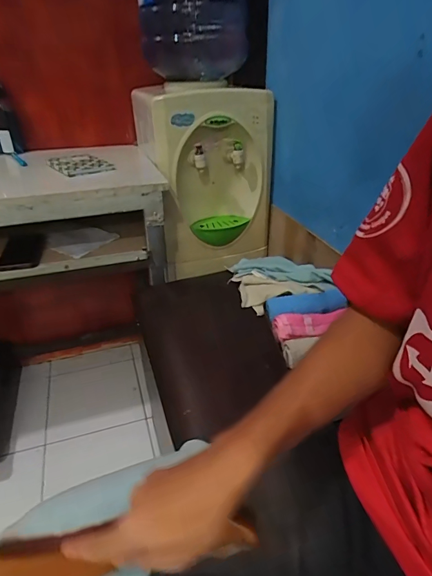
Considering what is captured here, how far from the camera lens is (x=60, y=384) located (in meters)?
1.351

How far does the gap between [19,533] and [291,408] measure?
29.9 cm

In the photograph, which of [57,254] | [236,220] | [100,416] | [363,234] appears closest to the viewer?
[363,234]

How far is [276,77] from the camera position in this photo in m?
0.921

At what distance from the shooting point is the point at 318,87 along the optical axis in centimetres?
82.5

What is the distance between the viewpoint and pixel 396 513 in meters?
0.294

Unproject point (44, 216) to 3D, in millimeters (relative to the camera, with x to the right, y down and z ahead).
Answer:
(-340, -142, 752)

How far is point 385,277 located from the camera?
1.095ft

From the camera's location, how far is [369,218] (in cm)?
32.9

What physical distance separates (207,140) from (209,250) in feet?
0.977

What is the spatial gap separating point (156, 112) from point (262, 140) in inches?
11.19

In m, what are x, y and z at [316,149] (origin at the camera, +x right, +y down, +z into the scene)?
(0.232, -0.319, 0.871)

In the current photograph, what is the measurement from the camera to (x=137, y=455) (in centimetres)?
119.3

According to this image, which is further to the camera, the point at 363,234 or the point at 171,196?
the point at 171,196

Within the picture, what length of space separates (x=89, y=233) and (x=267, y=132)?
0.526 metres

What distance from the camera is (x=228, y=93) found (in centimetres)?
93.8

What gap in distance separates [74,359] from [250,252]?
2.619ft

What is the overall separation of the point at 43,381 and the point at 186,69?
110.9 cm

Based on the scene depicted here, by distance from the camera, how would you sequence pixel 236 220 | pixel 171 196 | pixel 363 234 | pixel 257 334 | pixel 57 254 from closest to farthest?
pixel 363 234 → pixel 257 334 → pixel 57 254 → pixel 171 196 → pixel 236 220

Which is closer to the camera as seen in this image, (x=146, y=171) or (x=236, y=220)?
(x=146, y=171)

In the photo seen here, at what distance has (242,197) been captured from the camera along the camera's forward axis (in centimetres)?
109.5

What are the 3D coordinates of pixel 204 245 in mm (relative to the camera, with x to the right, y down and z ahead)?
(-32, -119, 1073)

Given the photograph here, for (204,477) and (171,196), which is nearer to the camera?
(204,477)
